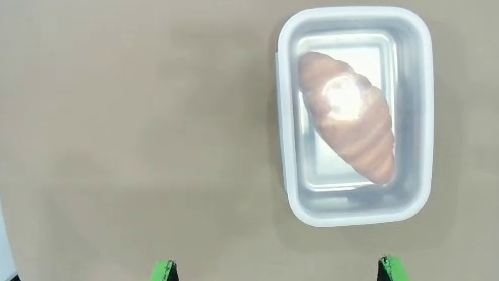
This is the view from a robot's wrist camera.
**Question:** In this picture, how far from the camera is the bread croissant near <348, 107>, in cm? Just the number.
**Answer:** 31.0

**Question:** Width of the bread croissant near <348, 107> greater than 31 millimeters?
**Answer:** Yes

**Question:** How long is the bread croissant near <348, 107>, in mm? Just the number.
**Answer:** 128

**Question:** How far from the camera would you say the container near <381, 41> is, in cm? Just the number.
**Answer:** 33.5

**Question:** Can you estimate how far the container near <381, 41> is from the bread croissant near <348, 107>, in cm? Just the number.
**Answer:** 8.7

